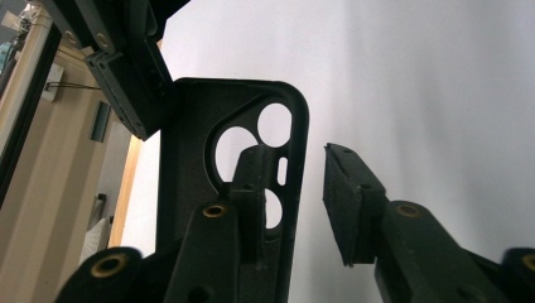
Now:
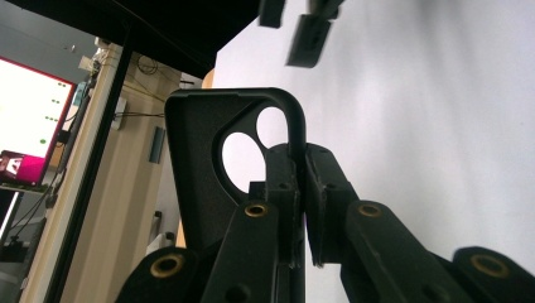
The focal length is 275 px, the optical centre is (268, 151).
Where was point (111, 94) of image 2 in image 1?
[42, 59]
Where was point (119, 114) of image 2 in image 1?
[53, 84]
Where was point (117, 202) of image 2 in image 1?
[51, 184]
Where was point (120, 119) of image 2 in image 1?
[55, 90]
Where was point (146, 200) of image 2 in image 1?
[87, 181]
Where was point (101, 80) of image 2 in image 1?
[30, 42]
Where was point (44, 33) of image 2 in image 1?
out of view
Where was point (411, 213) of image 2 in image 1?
hidden
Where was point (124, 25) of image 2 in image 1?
out of view
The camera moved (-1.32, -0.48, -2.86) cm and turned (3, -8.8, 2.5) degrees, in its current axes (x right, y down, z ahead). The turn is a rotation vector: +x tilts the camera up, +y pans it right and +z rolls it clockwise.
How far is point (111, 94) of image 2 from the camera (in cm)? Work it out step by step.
In image 1: (42, 59)
Lens distortion: small
Without the rotation = (42, 59) rotated by (-3, 8.8, -2.5) degrees = (105, 91)
Disparity in x = 105 - 111 = -6 px, too small to triangulate
Estimated depth: about 114.4 cm
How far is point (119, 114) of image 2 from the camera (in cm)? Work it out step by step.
In image 1: (53, 84)
Lens distortion: small
Without the rotation = (53, 84) rotated by (-3, 8.8, -2.5) degrees = (114, 112)
Disparity in x = 114 - 119 = -5 px, too small to triangulate
Estimated depth: about 144.1 cm
